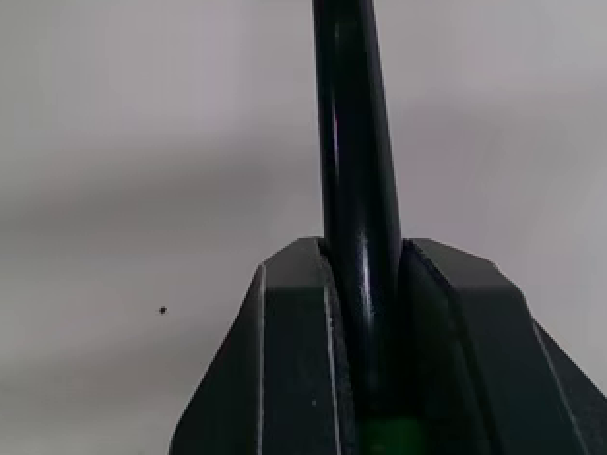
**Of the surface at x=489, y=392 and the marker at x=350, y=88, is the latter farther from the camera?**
Yes

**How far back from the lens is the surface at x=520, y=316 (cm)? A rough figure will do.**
7

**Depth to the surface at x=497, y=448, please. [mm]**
61

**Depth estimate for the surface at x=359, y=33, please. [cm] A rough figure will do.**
11

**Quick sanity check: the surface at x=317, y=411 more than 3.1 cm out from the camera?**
Yes

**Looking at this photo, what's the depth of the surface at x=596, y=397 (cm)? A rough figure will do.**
7

